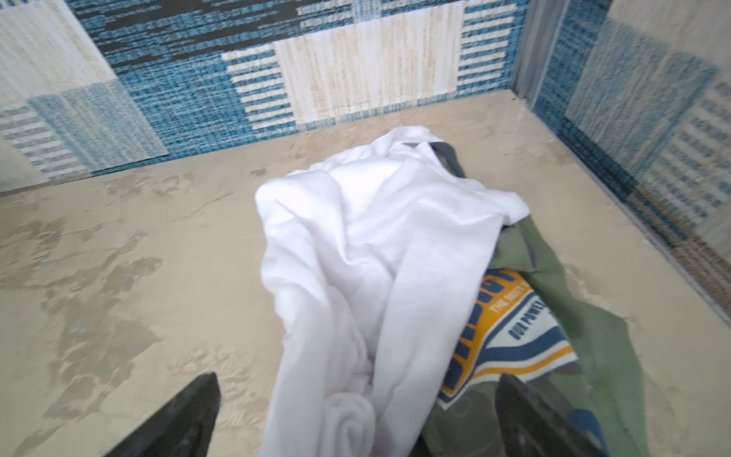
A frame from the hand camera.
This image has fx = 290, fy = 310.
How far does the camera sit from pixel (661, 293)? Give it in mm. 230
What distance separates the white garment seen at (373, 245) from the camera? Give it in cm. 21.0
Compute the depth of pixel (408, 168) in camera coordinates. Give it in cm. 21.9
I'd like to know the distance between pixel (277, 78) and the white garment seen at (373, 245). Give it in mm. 314
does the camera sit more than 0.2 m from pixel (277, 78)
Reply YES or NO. YES
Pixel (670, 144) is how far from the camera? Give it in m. 0.282
